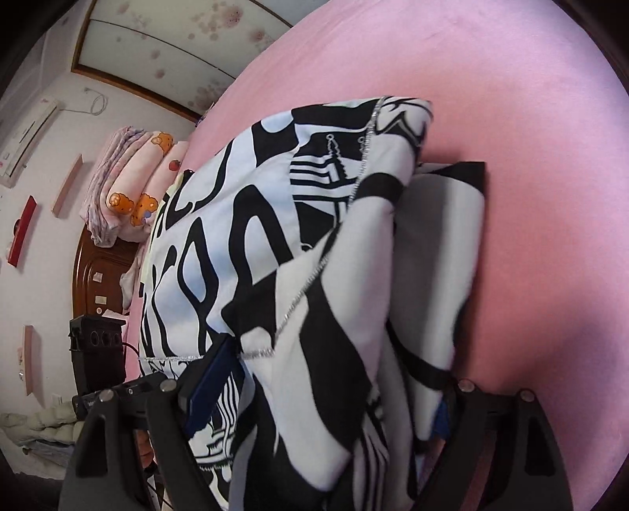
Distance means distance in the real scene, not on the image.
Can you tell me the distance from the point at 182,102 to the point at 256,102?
7.615 ft

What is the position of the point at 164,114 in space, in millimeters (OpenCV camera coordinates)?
(-1455, -1512, 1618)

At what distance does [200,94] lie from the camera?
161.5 centimetres

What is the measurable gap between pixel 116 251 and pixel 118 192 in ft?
1.815

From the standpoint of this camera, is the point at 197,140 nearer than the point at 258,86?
No

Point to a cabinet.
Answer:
(177, 47)

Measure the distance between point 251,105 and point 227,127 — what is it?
4.23 inches

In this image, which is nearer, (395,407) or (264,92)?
(395,407)

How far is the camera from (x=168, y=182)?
1.088m

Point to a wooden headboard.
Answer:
(94,271)

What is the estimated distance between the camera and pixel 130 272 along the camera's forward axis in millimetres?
1002

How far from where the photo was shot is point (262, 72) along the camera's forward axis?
0.410 meters

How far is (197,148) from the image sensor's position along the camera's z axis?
738 mm

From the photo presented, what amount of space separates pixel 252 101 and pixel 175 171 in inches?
43.31

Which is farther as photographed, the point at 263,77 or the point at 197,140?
the point at 197,140

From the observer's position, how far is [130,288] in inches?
38.97

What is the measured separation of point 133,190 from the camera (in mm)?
941

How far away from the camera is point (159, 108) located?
156.5cm

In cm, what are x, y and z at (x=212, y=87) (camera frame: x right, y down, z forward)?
(-92.0, -164.6, 155.8)
